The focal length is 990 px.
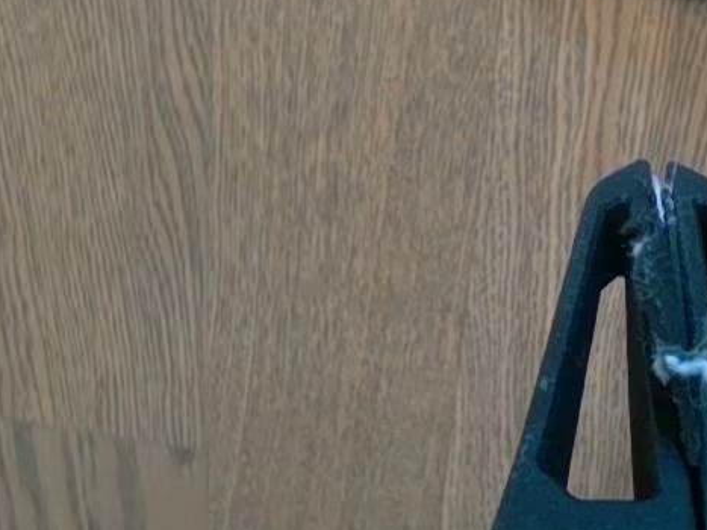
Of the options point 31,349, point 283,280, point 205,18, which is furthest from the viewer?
point 31,349

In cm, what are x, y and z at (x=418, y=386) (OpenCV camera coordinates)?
(3.5, 6.3, 51.6)

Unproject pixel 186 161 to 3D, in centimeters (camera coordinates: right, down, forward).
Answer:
(-7.5, -4.9, 49.2)

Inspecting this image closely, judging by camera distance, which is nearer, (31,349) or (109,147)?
(109,147)

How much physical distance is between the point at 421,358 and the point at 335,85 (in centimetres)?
14.5

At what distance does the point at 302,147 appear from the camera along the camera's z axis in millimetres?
474

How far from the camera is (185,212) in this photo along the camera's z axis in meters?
0.505

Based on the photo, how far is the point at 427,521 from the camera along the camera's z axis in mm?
553

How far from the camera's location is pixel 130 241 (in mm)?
521

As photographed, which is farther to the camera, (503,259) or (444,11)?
(503,259)

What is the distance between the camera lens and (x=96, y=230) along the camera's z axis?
524mm

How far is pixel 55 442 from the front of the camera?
0.595 m

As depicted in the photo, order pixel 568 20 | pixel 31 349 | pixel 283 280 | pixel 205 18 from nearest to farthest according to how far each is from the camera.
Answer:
pixel 568 20 → pixel 205 18 → pixel 283 280 → pixel 31 349

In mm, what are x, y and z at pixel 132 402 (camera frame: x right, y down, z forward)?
(-113, 73, 566)

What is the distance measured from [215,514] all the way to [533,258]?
24.5cm

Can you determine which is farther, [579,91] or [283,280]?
[283,280]

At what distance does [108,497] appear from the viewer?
0.603 metres

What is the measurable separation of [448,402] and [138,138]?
19.9 centimetres

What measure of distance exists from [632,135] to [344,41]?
13.5 centimetres

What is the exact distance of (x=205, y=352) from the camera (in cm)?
53.9

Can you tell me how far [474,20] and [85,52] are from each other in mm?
180

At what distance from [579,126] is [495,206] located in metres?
0.056

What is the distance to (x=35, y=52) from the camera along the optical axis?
489 millimetres
